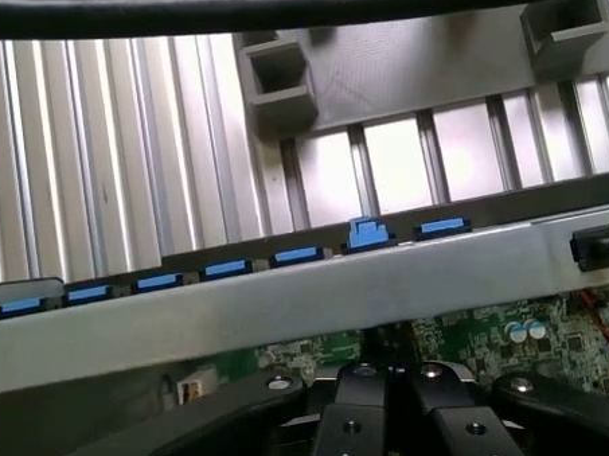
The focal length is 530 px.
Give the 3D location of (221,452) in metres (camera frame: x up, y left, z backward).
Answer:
(-0.040, 0.015, -0.098)

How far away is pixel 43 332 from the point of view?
132 millimetres

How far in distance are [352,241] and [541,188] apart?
0.511 ft

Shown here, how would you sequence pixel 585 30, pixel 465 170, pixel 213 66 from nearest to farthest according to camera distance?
pixel 585 30 → pixel 465 170 → pixel 213 66

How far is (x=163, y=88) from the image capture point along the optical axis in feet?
1.02

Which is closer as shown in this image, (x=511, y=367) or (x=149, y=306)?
(x=149, y=306)

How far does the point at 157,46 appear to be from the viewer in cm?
31.4

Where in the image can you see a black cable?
(320, 2)

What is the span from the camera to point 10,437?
0.550ft

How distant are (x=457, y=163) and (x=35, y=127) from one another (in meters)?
0.25

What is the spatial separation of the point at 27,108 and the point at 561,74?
311 mm

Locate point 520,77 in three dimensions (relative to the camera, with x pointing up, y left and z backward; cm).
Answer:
(8.3, -11.9, -27.7)

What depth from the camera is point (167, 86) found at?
0.31 meters

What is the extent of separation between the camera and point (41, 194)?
0.32 m

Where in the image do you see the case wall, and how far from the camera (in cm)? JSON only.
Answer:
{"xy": [320, 297], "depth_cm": 12.3}

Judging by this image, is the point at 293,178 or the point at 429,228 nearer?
the point at 429,228

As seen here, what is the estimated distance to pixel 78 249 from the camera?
1.034ft

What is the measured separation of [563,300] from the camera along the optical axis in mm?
256

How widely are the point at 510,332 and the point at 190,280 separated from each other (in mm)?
174
